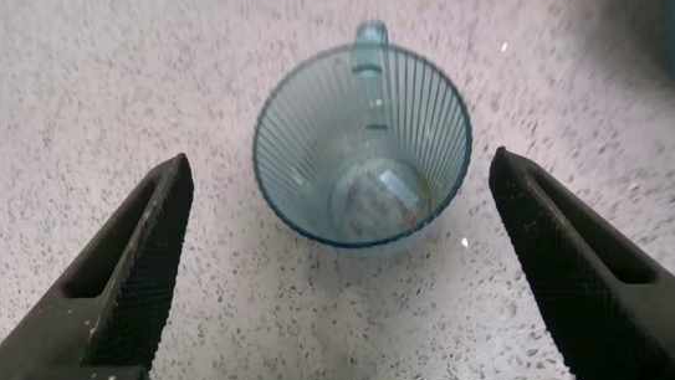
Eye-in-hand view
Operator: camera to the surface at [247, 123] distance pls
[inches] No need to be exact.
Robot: 11
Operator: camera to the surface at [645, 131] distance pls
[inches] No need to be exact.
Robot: 10
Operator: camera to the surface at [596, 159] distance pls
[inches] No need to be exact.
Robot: 10
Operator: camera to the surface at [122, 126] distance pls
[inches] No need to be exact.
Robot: 12
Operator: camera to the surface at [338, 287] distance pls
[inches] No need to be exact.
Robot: 10
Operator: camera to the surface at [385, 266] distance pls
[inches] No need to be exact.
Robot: 10
